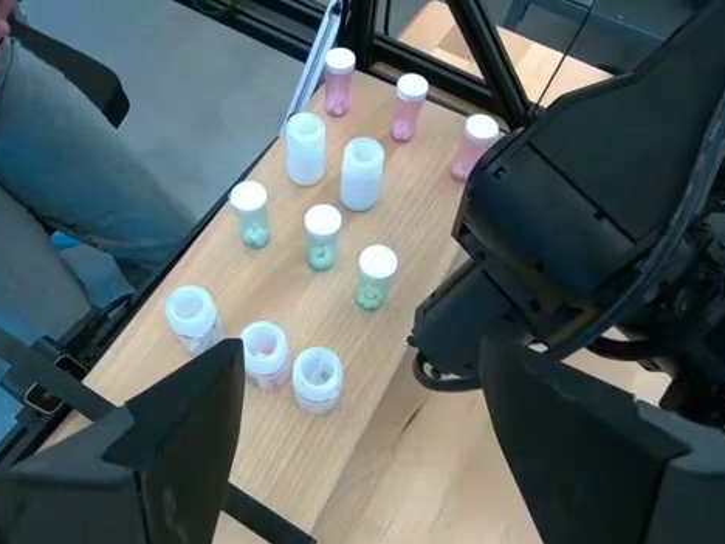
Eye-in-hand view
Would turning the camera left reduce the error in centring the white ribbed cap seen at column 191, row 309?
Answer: yes
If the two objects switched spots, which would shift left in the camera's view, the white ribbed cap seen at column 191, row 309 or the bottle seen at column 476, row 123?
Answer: the bottle
